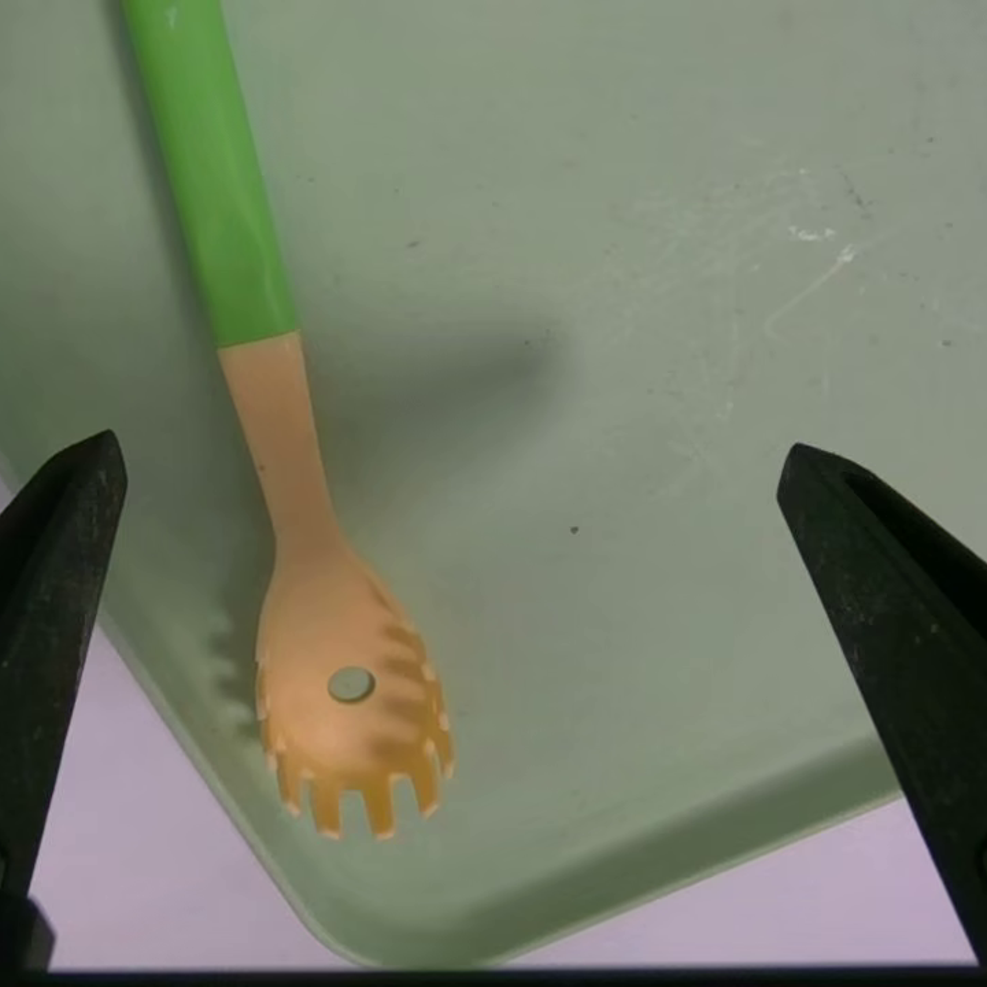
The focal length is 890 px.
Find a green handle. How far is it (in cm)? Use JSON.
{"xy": [196, 114], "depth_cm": 13.2}
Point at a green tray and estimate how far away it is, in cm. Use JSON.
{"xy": [690, 235], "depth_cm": 15.9}
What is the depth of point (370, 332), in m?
0.159
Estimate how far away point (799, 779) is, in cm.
20.1
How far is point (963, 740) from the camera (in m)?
0.085
